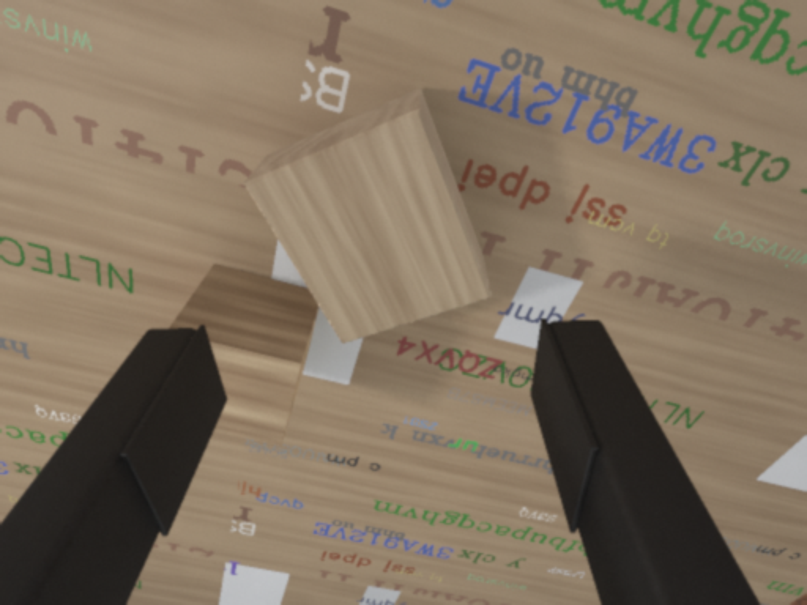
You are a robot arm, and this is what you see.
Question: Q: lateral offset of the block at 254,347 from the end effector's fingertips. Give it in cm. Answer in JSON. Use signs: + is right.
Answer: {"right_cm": -4.6}

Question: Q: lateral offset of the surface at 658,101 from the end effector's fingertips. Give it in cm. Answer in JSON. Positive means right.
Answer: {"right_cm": 9.0}

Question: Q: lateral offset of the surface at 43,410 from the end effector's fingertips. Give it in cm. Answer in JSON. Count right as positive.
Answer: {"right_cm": -18.4}

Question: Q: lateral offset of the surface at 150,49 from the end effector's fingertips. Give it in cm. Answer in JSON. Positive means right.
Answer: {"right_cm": -7.7}

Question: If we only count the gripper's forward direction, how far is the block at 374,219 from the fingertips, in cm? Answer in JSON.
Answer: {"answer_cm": 6.2}

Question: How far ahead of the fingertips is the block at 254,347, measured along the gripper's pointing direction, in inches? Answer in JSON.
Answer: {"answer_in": 2.0}

